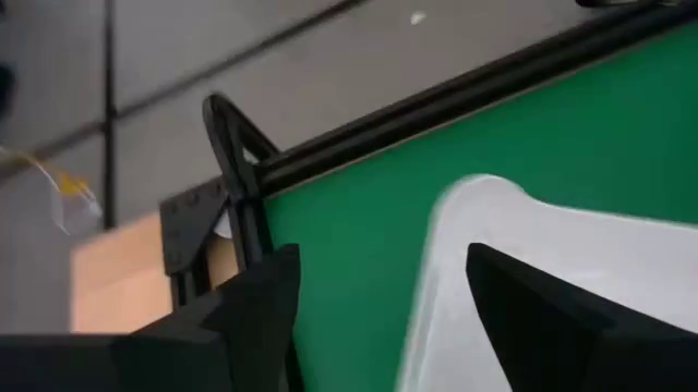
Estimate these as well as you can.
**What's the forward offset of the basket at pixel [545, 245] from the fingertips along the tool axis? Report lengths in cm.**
About 8.4 centimeters

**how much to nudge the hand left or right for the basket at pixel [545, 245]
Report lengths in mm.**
Right by 101 millimeters

